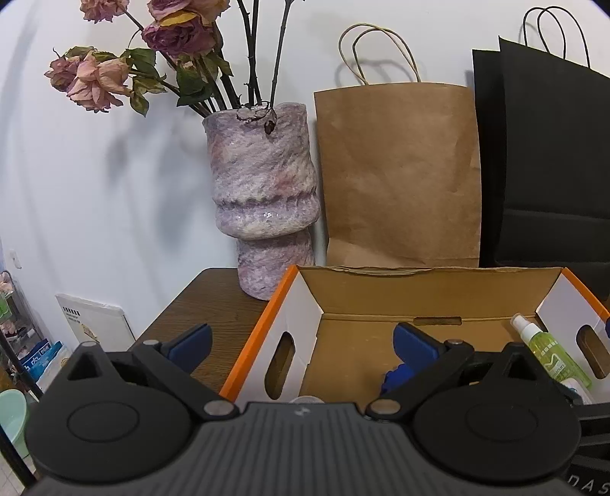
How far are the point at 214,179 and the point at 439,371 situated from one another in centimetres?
31.0

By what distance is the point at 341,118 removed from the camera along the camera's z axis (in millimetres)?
324

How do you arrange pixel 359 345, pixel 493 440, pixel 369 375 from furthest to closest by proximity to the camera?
pixel 359 345
pixel 369 375
pixel 493 440

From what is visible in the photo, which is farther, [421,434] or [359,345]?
[359,345]

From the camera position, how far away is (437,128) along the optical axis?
285 millimetres

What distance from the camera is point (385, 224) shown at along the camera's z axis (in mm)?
343

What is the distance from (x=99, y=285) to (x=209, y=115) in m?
0.640

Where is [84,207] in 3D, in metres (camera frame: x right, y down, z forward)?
(-0.534, -0.115, 0.536)

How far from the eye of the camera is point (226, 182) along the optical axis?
302 mm

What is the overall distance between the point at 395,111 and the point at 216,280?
0.358m

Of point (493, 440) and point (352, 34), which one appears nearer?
point (493, 440)

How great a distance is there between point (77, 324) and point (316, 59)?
108.6cm

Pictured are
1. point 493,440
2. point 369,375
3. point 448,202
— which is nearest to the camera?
point 493,440

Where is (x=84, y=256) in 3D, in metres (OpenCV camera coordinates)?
(-0.601, 0.006, 0.610)

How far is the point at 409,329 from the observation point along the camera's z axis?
0.125 meters

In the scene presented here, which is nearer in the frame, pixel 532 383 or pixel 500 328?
pixel 532 383

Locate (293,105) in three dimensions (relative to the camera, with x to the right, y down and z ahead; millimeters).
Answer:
(-11, -163, 281)

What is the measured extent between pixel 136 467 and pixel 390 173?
345mm

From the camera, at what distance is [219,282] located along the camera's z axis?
17.12 inches

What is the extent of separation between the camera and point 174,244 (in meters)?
0.517

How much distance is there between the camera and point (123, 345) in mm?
720

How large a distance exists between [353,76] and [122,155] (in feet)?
1.471

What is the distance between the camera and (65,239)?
60.5 centimetres
